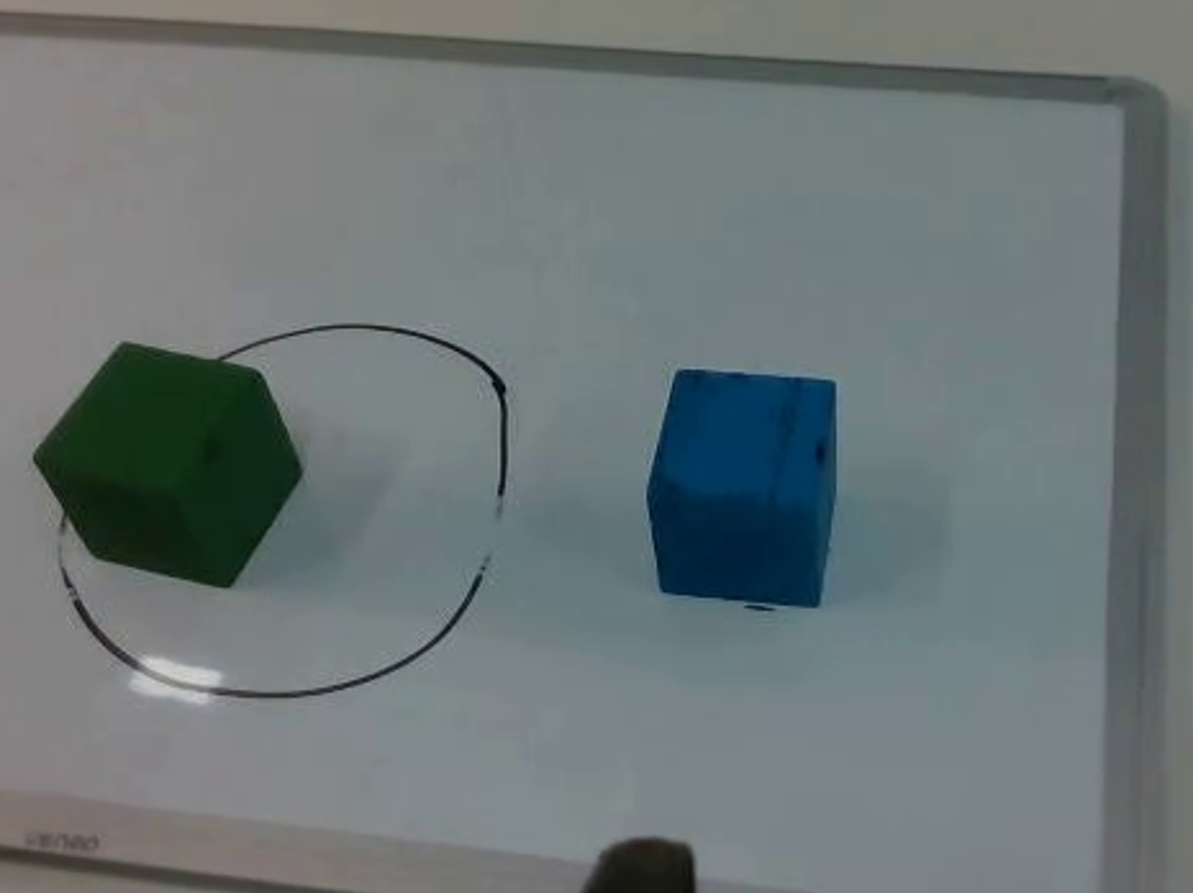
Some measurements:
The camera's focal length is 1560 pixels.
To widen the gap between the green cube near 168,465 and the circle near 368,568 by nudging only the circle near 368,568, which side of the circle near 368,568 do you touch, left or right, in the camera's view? Left.
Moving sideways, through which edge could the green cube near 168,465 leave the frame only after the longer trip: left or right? Right.
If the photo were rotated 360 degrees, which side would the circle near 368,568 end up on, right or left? Left.
